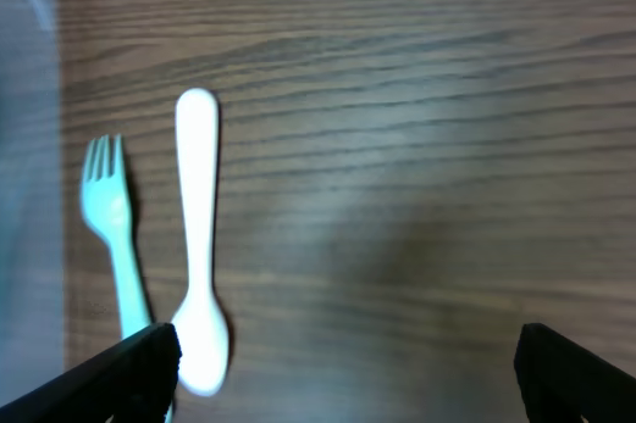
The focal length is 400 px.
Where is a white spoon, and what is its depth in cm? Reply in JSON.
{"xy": [200, 323], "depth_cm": 20.8}
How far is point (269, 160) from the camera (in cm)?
20.3
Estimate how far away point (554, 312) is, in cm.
18.9
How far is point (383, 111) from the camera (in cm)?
19.4
